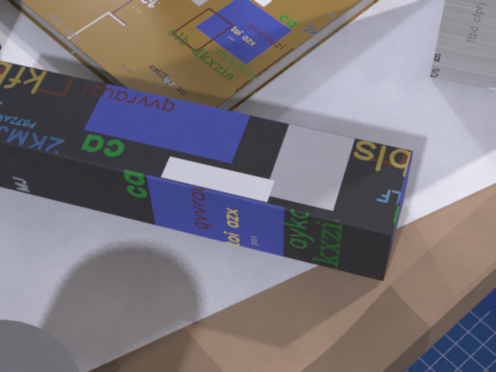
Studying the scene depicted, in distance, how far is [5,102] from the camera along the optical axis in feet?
1.35

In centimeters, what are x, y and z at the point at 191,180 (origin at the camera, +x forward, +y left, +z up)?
(38.4, 2.3, 0.2)

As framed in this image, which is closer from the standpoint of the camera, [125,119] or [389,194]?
[389,194]

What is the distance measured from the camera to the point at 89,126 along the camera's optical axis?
0.40 metres

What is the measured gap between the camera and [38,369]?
0.28 meters

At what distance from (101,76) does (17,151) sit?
0.08m

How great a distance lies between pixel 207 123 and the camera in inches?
15.80

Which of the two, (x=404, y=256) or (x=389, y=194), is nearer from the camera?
(x=389, y=194)

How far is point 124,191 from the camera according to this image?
400 millimetres

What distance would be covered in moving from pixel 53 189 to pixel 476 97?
0.20 m

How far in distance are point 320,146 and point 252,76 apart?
7.3 centimetres

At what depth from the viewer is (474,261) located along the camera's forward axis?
1.321 feet

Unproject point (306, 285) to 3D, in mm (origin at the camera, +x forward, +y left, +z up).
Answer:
(398, -24, -42)

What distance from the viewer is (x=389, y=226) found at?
1.211ft

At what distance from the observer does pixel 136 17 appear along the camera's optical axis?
1.559ft

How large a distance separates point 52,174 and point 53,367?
137 millimetres

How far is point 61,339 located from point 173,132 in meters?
0.10

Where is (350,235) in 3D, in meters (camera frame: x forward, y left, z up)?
(0.376, -0.041, -0.019)

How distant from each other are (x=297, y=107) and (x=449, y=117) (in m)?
0.07

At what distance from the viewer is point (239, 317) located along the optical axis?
389mm
